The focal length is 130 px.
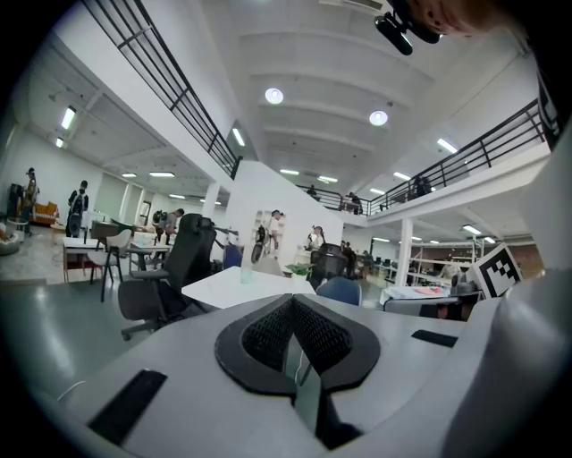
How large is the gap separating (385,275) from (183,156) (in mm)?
10125

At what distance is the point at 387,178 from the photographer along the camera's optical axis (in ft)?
20.107

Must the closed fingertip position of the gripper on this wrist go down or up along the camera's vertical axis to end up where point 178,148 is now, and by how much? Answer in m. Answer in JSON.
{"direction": "up", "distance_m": 1.561}

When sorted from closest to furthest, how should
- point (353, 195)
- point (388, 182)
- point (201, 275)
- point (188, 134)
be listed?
point (201, 275), point (188, 134), point (353, 195), point (388, 182)

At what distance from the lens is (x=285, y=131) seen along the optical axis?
552.5 cm

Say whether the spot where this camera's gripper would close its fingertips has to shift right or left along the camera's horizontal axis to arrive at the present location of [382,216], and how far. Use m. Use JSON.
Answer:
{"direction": "right", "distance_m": 3.551}

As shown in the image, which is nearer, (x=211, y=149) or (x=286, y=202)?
(x=211, y=149)

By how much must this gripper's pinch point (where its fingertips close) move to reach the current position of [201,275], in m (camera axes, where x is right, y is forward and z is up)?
(-1.082, 1.326, -0.518)

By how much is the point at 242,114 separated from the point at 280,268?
16.720ft

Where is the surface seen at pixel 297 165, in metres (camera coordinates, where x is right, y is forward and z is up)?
(0.484, 7.796, 3.829)

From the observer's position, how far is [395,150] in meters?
4.342

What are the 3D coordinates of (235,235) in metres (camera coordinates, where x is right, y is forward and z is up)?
(-1.552, 3.737, -0.209)

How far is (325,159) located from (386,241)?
597.3 cm

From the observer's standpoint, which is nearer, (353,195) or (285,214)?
(285,214)

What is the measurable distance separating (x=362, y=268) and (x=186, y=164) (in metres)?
8.408

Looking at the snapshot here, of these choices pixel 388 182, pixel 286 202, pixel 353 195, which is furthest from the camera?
pixel 388 182

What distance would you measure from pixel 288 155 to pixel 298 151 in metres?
0.698

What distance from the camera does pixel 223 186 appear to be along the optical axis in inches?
149.81

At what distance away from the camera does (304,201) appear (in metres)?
4.283

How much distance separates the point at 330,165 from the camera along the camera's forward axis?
23.794 feet

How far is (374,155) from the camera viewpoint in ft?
18.435

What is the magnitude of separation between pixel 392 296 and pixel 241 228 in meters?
3.886

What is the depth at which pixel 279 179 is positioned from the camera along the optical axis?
4.350 m

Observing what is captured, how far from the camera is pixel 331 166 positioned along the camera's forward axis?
728.4 centimetres

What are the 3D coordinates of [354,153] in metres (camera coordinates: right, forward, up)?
(3.301, 5.946, 3.816)

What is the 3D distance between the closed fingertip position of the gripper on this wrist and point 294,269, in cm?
89.2

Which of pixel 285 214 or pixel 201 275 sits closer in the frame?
pixel 201 275
